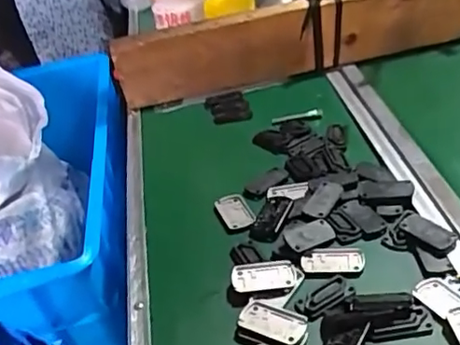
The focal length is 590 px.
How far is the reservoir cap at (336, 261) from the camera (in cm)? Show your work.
Opposite edges: (300, 261), (365, 261)
Real size ≈ 5.6 cm
Apparent size = 365 - 300 = 65 px
Depth = focal length · real size / apparent size = 590 · 5.6 / 65 = 50.8 cm
